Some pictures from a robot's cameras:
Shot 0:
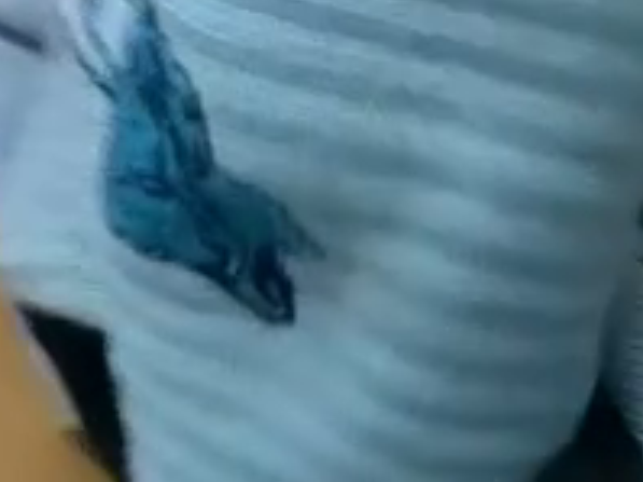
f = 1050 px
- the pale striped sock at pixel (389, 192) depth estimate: 9.1cm
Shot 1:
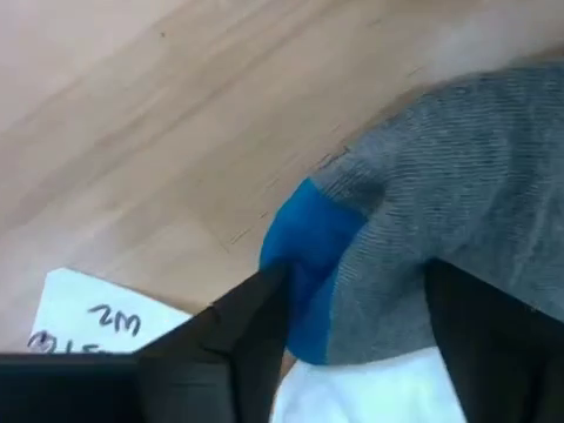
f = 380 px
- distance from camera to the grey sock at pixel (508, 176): 9.5cm
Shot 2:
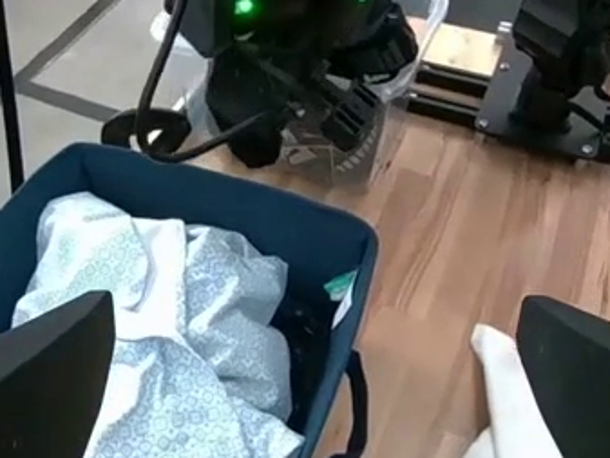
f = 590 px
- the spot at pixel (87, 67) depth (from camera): 215.8cm
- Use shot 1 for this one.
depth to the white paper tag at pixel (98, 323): 12.6cm
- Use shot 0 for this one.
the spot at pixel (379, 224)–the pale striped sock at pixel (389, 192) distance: 0.3cm
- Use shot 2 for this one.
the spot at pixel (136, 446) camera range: 32.6cm
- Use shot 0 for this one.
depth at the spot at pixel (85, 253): 11.9cm
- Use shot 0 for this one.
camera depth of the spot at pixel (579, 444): 9.0cm
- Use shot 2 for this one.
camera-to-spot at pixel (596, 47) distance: 56.1cm
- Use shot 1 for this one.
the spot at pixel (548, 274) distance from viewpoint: 10.3cm
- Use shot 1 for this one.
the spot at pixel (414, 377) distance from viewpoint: 12.1cm
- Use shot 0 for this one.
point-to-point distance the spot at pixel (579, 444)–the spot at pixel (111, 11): 5.9cm
